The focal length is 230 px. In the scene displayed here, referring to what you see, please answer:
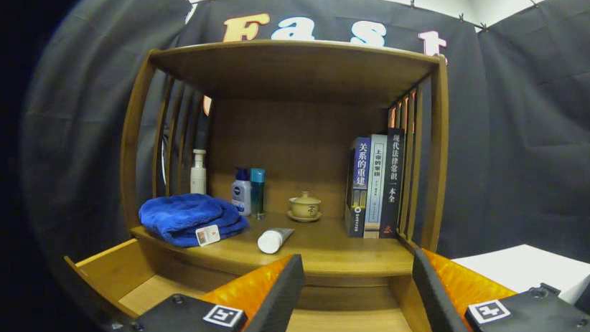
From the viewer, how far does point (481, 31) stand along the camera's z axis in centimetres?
112.0

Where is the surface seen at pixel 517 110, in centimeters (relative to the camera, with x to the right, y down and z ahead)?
(126.1, -38.3, 86.8)

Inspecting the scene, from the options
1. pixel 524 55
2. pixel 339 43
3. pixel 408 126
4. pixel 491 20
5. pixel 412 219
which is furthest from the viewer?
pixel 491 20

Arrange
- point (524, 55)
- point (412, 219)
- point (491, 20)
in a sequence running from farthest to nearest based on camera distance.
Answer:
point (491, 20)
point (524, 55)
point (412, 219)

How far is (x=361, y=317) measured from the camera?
334 mm

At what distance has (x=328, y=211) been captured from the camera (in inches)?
27.22

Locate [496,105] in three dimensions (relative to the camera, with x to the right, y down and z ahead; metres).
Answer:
(1.272, -0.472, 1.061)

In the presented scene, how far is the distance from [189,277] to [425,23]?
1.96m

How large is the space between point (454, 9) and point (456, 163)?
156.2 cm

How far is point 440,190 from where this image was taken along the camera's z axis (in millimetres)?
293

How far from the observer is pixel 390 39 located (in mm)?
1165

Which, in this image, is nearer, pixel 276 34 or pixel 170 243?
pixel 170 243

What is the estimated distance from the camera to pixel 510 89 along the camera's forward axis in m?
0.91

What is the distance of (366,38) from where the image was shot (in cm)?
117.3

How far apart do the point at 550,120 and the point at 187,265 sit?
1.65 m

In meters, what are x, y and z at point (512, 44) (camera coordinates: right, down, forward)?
(1.395, -1.002, 0.860)

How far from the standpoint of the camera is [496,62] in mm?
1030

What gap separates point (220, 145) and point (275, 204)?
0.28 m

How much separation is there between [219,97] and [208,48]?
0.34 metres

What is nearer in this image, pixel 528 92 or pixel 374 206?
pixel 374 206

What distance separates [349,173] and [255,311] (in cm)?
51.5

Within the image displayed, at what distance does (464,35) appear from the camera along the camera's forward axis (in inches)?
44.87

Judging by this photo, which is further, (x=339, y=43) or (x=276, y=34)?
(x=276, y=34)
